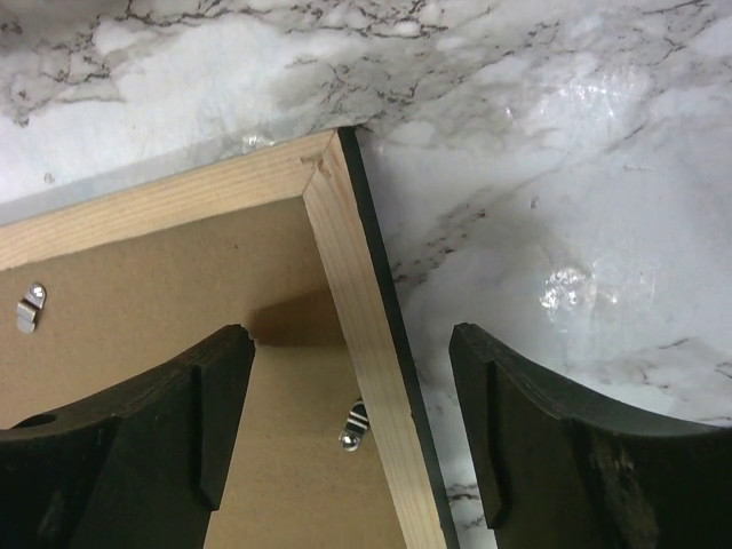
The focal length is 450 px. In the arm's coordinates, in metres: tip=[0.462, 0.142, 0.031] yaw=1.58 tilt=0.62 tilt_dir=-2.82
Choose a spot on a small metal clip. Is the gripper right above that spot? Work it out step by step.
Small metal clip: at (31, 303)
Going straight down, the gripper lands at: (350, 336)
Offset right in the picture ≈ -0.132 m
Offset up in the picture ≈ 0.002 m
Picture right, in the arm's axes = (cos(yaw), sin(yaw)) = (cos(1.58), sin(1.58)) = (-0.009, 1.000)
Picture up, in the arm's axes = (-sin(yaw), cos(yaw)) = (-1.000, -0.009)
Move = offset right · picture right + offset up · picture up = -0.132 · (-0.009, 1.000) + 0.002 · (-1.000, -0.009) = (-0.001, -0.132) m
Goal = tip + move = (0.462, 0.142) + (-0.001, -0.132) = (0.461, 0.010) m
Distance to move = √((-0.001)² + (-0.132)²) = 0.132 m
Lined up (within 0.02 m)? 0.132 ≥ 0.02, so no
